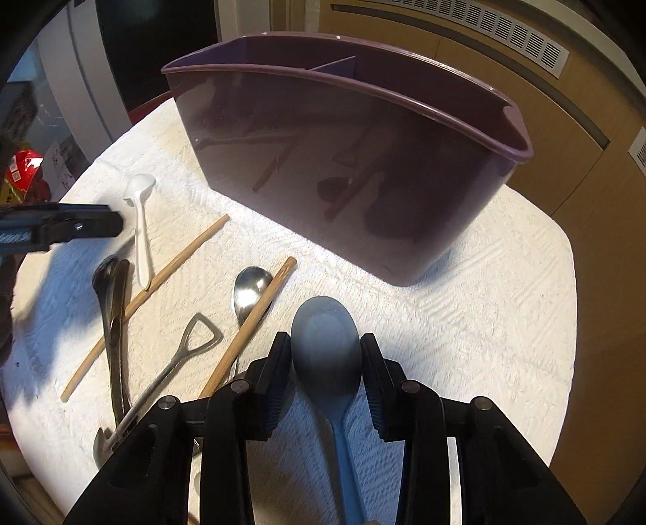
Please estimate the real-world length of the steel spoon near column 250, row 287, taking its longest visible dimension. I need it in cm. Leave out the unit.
2.9

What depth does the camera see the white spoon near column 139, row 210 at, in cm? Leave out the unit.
16.5

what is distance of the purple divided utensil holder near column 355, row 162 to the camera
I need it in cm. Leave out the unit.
8.6

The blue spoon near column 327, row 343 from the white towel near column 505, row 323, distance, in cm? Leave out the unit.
12.6

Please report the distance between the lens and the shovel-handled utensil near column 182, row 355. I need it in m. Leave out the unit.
0.121

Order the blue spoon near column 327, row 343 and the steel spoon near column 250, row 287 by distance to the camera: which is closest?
blue spoon

